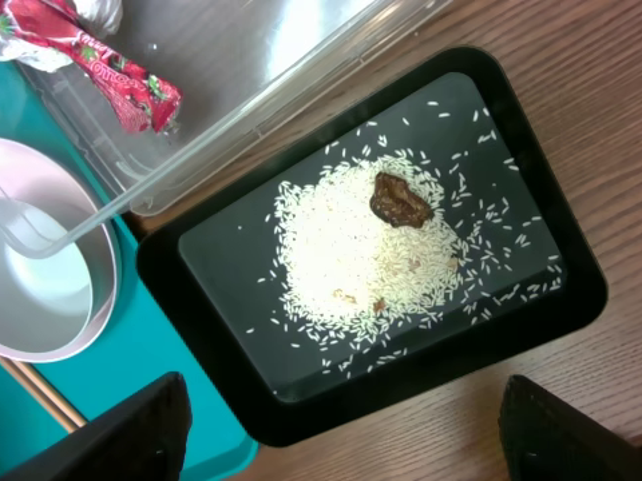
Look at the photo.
- How far away from the viewer does the black tray sit?
- 11.9 inches
- Please give distance of the black tray at column 547, row 289 from the brown scrap at column 401, row 198.
- 4.8 inches
- What's the actual width across the black tray?
- 7.6 inches
- please estimate depth for the brown scrap
- 11.1 inches
- Planning a pinch grasp on the brown scrap: how wide is it?
- 1.1 inches
